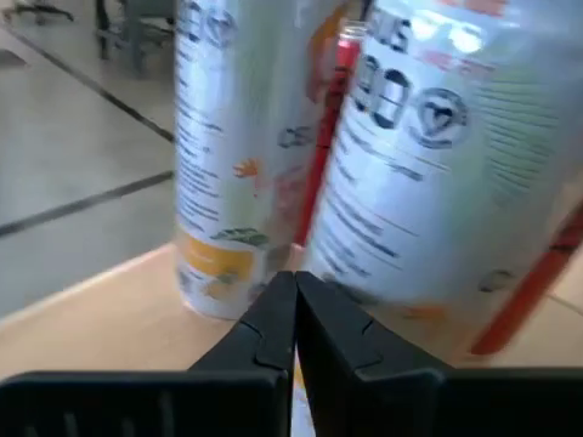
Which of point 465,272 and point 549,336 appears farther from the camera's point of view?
point 549,336

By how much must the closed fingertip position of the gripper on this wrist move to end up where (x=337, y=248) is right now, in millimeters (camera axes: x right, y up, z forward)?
(11, 12, 2)

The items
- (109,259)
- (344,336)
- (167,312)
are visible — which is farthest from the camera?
(109,259)

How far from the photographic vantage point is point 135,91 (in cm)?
285.9

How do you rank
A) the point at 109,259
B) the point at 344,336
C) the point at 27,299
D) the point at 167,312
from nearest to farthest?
the point at 344,336
the point at 167,312
the point at 27,299
the point at 109,259

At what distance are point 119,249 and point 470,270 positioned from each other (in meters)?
1.565

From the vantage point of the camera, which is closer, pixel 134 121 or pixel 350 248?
pixel 350 248

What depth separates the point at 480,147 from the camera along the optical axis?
8.4 cm

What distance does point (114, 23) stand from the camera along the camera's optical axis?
3.355 m

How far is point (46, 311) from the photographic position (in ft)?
0.585

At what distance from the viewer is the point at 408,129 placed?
8.9cm

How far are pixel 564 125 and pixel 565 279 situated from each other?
1.066ft

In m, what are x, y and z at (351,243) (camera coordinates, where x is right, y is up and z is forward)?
(0.016, -0.007, 0.108)

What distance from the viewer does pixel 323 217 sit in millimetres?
117

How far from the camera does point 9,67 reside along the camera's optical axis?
2.865m

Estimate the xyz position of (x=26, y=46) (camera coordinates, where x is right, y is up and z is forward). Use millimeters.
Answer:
(-2372, 1540, 3321)

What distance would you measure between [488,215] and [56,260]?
1587mm

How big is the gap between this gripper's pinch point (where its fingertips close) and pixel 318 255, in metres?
0.015

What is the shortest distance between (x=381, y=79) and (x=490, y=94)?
22mm

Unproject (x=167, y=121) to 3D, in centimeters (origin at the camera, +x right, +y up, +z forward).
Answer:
(-81.5, 63.1, 251.6)

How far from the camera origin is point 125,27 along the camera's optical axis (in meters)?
3.085

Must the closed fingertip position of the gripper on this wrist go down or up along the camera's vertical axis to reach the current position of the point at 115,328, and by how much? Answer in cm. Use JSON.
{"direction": "down", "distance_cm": 3.1}

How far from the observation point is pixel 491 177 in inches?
3.43

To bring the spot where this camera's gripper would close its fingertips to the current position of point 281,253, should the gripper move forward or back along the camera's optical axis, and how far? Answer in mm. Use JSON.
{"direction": "forward", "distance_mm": 61}

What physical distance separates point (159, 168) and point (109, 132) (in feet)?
1.688

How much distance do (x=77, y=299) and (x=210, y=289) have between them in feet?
0.235
